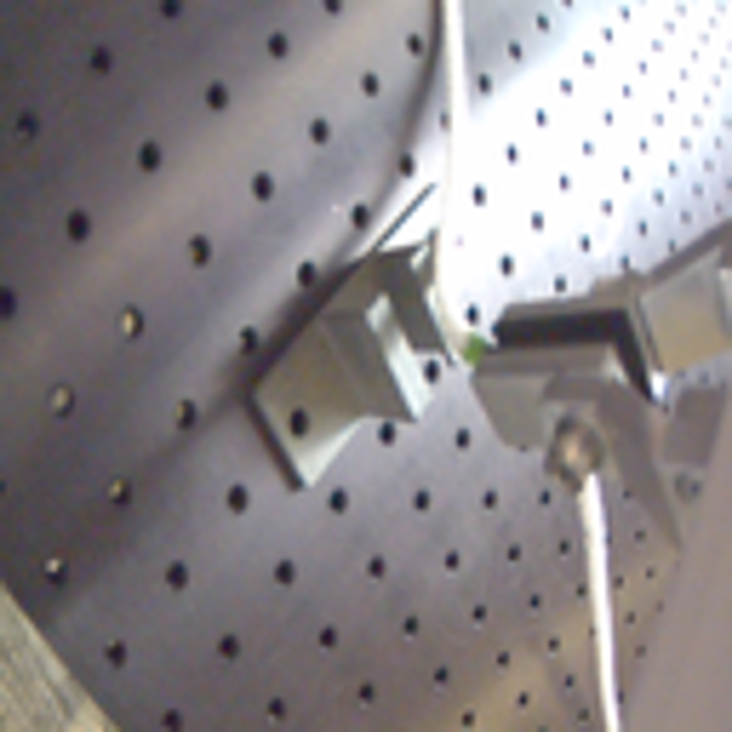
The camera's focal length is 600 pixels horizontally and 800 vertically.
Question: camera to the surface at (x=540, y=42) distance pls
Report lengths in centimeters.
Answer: The camera is 24.4cm from the surface at (x=540, y=42).

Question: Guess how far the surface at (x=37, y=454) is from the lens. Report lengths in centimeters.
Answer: 14.0cm, roughly.

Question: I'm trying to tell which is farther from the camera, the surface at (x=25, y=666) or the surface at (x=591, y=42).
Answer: Looks like the surface at (x=25, y=666).

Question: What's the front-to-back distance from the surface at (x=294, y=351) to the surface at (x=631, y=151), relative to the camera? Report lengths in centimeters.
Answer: The surface at (x=631, y=151) sits 11.0cm further back.

